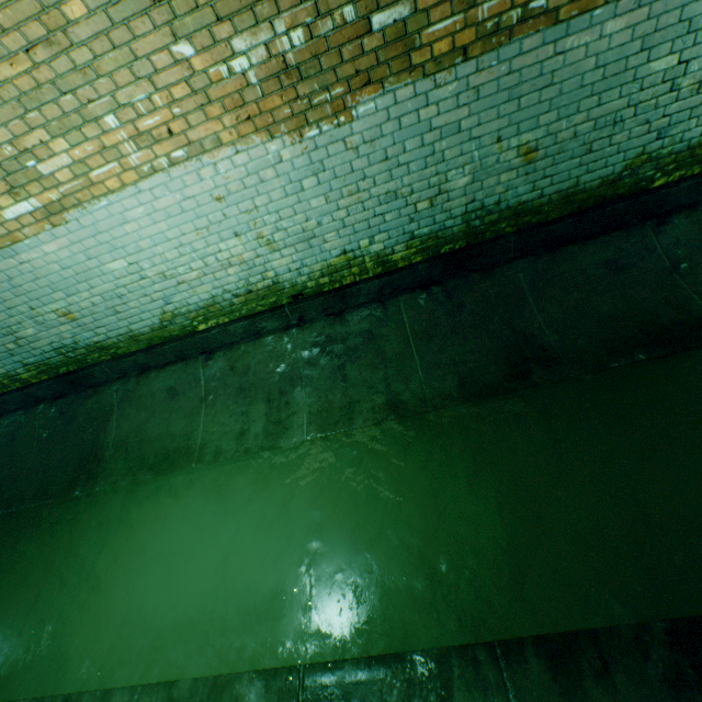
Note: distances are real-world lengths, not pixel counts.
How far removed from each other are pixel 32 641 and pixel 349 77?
542 centimetres

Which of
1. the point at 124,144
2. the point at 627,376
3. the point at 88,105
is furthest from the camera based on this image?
the point at 627,376

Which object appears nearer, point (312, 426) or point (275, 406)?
point (312, 426)

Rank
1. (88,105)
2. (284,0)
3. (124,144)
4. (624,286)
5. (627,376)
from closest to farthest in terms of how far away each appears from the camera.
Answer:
(284,0) → (88,105) → (124,144) → (627,376) → (624,286)

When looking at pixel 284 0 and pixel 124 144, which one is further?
pixel 124 144

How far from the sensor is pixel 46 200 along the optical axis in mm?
3029

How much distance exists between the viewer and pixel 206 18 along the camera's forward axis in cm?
226

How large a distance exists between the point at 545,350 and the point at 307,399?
93.7 inches

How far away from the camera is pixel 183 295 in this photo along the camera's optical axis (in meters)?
3.88

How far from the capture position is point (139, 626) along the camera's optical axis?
9.56 feet

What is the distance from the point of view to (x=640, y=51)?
2.62m

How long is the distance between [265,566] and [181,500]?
1265 millimetres

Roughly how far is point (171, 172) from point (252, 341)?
1.88m

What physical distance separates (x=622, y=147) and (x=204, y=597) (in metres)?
5.29

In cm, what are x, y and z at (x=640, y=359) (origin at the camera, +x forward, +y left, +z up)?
(295, -243, -7)

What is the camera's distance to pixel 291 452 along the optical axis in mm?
3568

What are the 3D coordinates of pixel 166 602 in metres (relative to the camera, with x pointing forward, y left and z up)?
(2.97, 1.57, -2.13)

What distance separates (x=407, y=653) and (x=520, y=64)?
4150mm

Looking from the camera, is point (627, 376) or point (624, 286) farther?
point (624, 286)

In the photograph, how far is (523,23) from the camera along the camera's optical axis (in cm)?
245

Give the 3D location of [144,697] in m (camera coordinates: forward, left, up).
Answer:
(2.47, 1.45, -2.43)

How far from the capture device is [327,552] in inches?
112

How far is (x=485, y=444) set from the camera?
3008 millimetres
